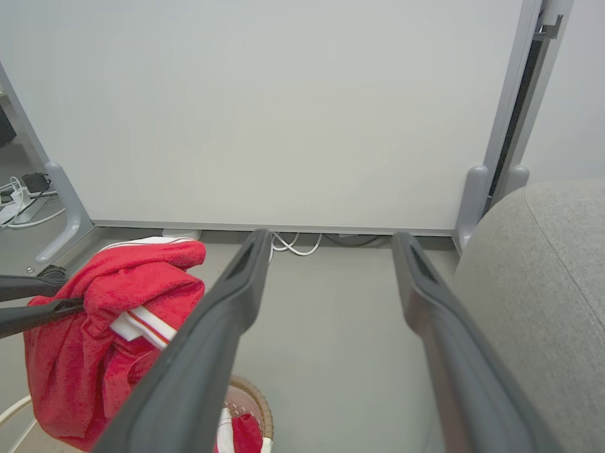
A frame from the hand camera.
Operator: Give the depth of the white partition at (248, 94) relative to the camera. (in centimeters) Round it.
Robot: It's roughly 59 centimeters from the lens.
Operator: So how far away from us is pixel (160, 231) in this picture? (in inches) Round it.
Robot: I'd say 36 inches.
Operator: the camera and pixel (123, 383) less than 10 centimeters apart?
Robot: No
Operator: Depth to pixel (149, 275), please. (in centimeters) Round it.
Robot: Its depth is about 26 centimeters.
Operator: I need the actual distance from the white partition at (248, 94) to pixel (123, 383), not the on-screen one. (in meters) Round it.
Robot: Close to 0.51 meters.
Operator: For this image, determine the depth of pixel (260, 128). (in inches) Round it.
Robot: Approximately 25 inches.
